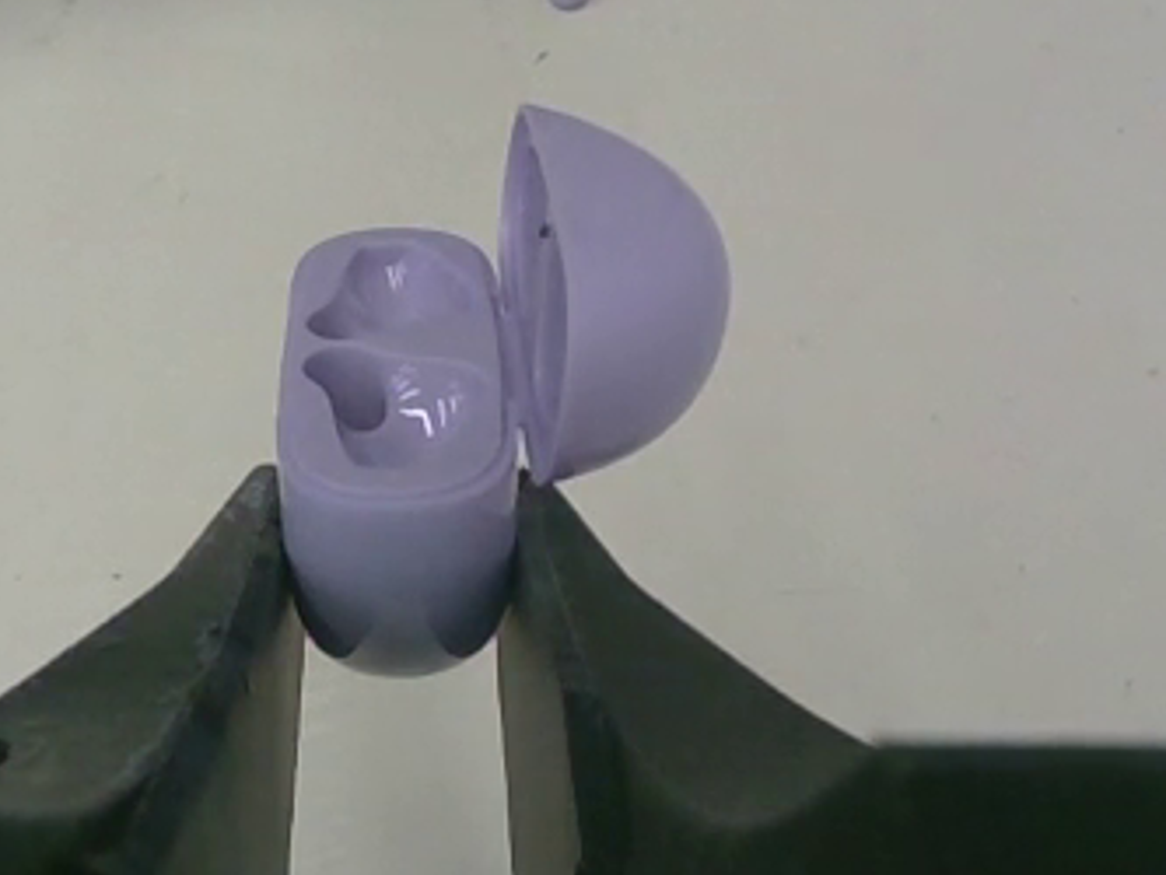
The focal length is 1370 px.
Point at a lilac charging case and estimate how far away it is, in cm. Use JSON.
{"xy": [425, 362], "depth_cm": 12.4}
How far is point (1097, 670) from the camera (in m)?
0.329
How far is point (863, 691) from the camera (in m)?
0.325
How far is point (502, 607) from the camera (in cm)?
12.5
